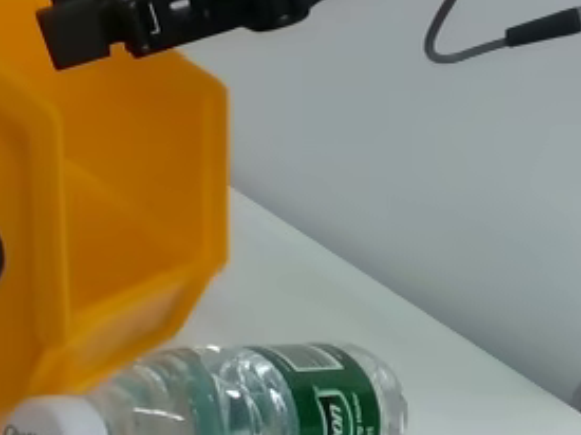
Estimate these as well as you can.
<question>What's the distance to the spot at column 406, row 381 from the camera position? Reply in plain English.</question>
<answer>In this image, the depth of the spot at column 406, row 381 is roughly 67.4 cm.</answer>
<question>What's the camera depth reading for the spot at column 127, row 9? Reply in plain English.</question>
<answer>The z-distance from the camera to the spot at column 127, row 9 is 40.3 cm.</answer>
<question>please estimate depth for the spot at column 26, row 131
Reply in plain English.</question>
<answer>The camera sees the spot at column 26, row 131 at a depth of 37.0 cm.</answer>
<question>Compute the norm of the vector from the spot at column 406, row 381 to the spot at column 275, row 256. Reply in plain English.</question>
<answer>A straight line from the spot at column 406, row 381 to the spot at column 275, row 256 would be 11.6 cm long.</answer>
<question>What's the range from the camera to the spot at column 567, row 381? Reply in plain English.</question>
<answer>By my estimate, the spot at column 567, row 381 is 79.9 cm from the camera.</answer>
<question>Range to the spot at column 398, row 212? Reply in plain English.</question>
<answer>The spot at column 398, row 212 is at a depth of 80.9 cm.</answer>
